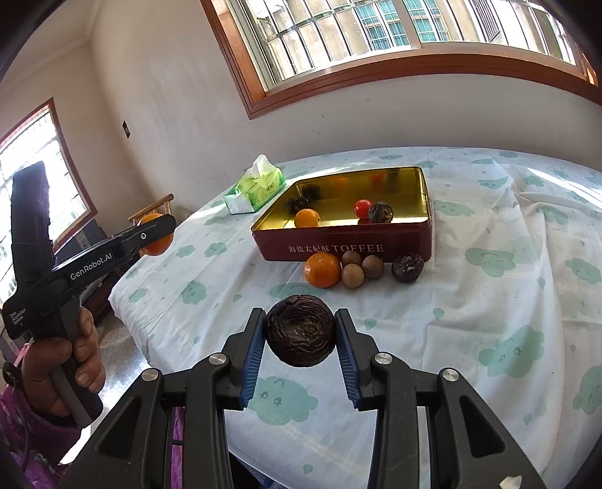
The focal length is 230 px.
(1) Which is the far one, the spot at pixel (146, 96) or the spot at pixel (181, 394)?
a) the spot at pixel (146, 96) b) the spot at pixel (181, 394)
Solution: a
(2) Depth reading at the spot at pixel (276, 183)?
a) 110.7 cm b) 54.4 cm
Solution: b
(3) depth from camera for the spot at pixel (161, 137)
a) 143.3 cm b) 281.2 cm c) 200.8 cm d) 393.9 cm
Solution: a
